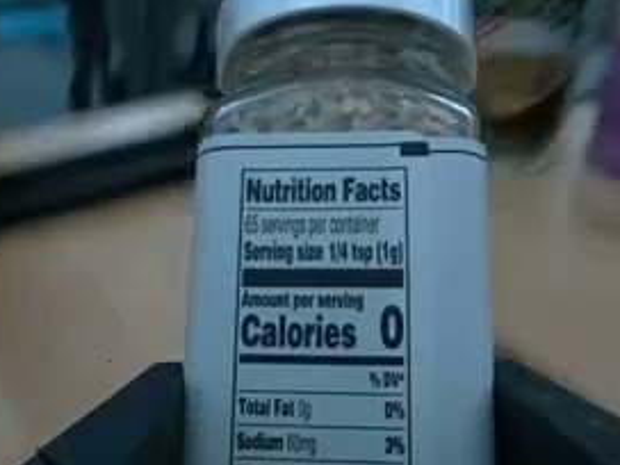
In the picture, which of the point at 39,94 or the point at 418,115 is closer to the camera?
the point at 418,115

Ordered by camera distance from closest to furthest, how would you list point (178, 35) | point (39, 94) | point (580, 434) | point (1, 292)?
1. point (580, 434)
2. point (1, 292)
3. point (178, 35)
4. point (39, 94)

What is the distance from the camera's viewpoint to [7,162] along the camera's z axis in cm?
64.6

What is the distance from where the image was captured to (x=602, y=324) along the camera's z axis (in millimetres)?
225

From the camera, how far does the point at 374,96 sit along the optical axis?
0.342 feet

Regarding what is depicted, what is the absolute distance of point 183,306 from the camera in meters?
0.477

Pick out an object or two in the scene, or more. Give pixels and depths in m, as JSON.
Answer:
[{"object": "white-lidded spice jar", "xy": [327, 194], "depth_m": 0.100}]

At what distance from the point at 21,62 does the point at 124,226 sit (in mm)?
3004

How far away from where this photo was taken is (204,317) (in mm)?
97

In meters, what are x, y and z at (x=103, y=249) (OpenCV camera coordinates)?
(-0.151, 0.013, 0.532)

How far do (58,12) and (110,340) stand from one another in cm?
260.4

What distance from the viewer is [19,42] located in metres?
2.834

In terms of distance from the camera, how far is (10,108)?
282.3cm

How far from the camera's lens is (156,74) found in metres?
2.636

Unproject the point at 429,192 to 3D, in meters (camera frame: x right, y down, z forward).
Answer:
(0.016, -0.005, 0.099)

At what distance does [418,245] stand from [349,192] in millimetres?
11

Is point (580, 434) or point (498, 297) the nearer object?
point (580, 434)

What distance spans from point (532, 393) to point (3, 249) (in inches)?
19.71
